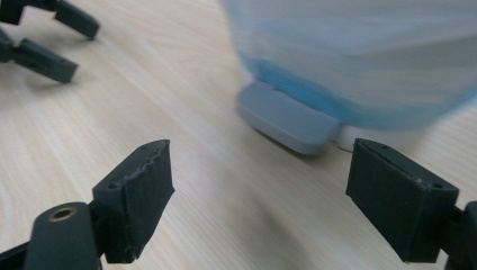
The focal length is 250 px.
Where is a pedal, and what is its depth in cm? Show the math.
Position in the image: (288, 119)
Edges: (237, 96), (328, 141)
Size in the image = √((328 − 237)² + (141 − 96)²) = 102 px
Real size ≈ 6.6 cm
Distance = focal length × real size ÷ size in the image = 250 × 6.6 ÷ 102 = 16.2 cm
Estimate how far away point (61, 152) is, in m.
0.174
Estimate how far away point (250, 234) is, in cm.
13.9
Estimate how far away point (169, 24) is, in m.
0.301
